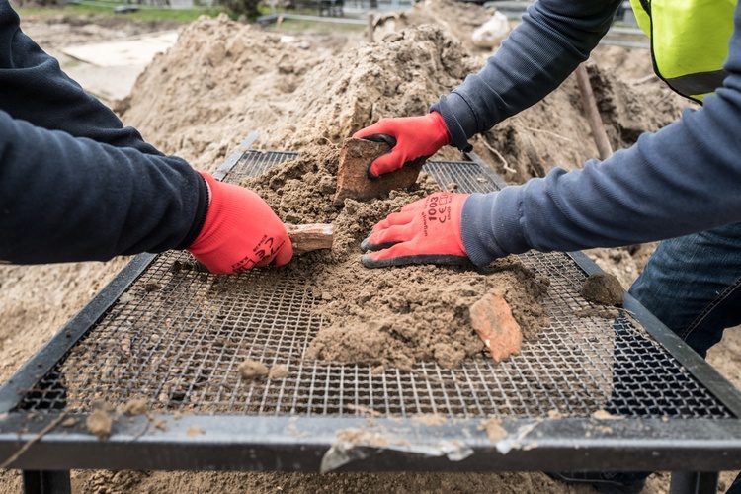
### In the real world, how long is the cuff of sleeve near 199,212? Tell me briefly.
101 mm, roughly.

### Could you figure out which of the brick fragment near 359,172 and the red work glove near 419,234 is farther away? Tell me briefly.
The brick fragment lies farther out.

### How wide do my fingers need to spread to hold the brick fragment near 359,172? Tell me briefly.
Roughly 105 mm.

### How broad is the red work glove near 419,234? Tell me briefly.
That'd be about 97 mm.

